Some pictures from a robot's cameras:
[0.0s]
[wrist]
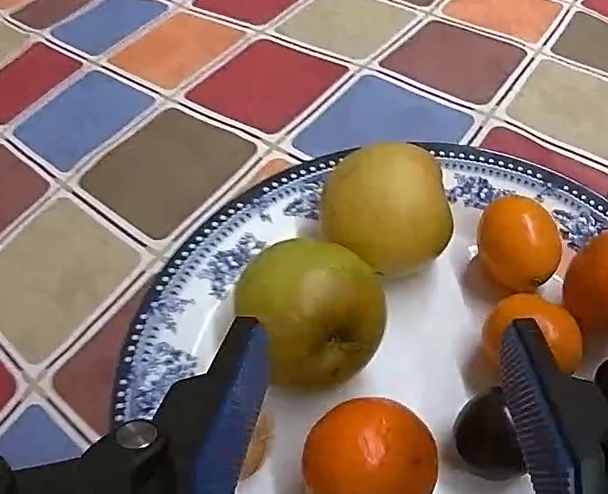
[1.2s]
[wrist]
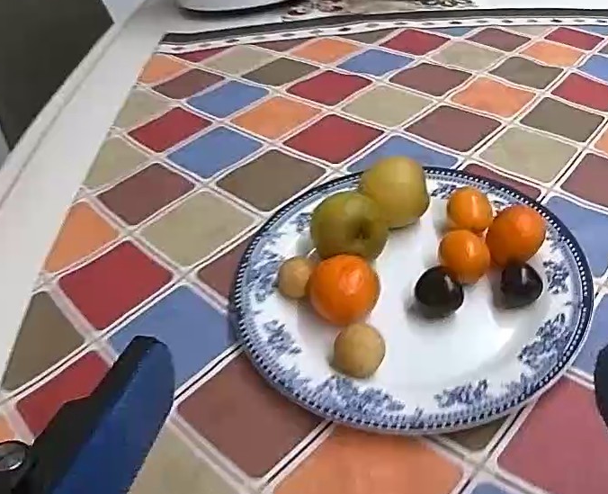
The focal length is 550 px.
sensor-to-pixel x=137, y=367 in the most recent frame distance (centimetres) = 11
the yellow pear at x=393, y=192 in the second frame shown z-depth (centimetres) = 36
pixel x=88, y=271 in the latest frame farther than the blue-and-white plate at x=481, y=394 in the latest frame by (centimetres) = 12
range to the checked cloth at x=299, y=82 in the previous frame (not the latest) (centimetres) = 29
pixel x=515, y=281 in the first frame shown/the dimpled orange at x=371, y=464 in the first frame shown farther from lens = pixel x=515, y=281 in the first frame shown
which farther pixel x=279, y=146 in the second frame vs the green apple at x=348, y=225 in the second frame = pixel x=279, y=146 in the second frame
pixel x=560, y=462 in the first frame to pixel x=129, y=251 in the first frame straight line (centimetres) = 20
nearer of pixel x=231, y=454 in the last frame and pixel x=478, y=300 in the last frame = pixel x=231, y=454 in the last frame
